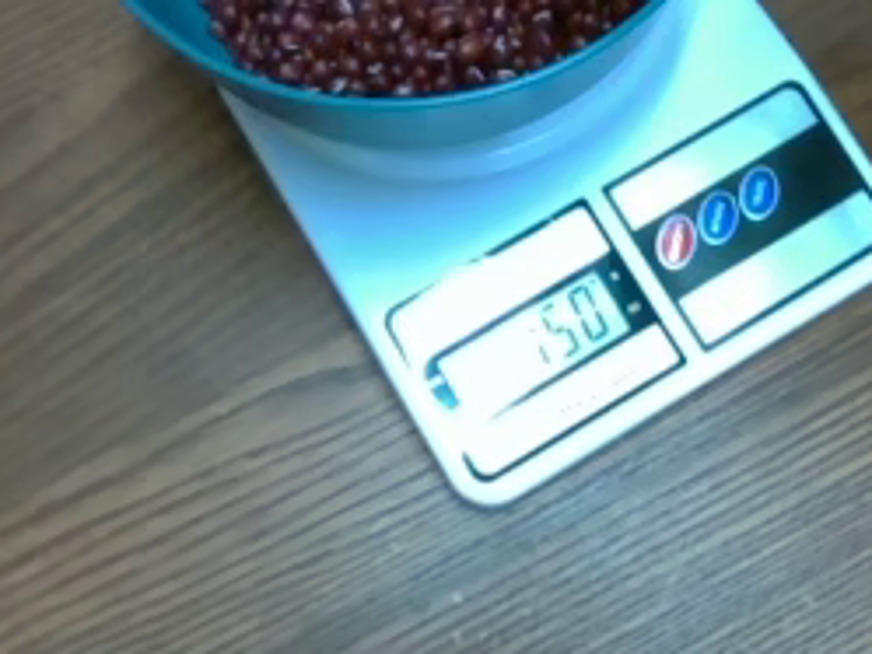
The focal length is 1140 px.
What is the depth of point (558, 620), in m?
0.318
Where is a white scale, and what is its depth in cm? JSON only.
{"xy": [572, 260], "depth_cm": 32.5}
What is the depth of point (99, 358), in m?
0.342
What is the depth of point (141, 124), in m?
0.363
